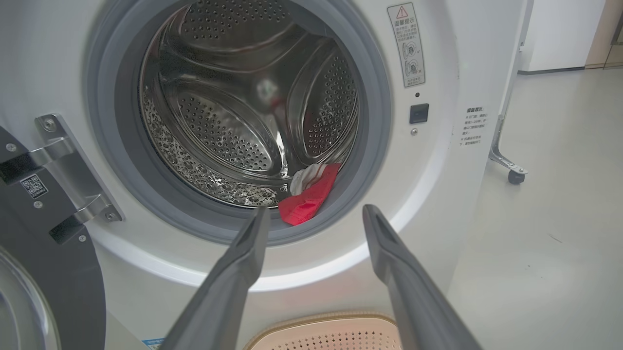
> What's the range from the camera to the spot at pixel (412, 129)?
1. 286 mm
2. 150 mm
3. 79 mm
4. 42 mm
1
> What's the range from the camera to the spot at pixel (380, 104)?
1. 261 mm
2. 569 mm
1
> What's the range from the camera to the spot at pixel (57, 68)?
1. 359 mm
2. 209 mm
2
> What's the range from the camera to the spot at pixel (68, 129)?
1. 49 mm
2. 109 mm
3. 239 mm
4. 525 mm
3
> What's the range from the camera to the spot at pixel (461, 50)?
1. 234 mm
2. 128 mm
1
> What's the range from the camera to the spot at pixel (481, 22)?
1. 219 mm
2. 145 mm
1
